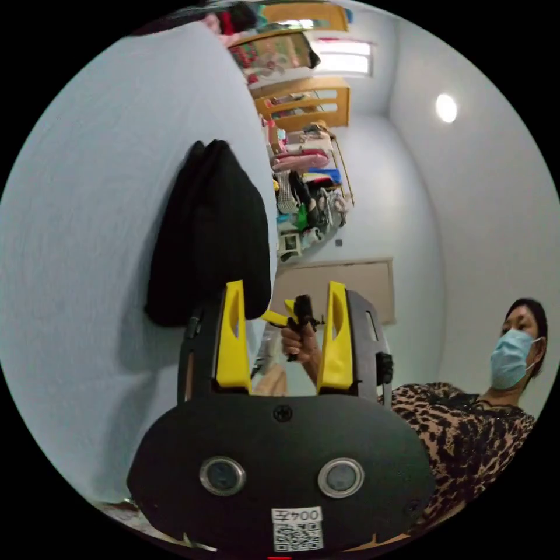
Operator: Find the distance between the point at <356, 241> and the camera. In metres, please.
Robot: 2.02
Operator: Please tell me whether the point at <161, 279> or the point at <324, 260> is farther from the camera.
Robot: point at <324, 260>
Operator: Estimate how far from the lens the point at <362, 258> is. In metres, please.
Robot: 2.00
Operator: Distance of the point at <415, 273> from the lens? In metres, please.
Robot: 1.83
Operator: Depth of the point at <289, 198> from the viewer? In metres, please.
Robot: 1.39
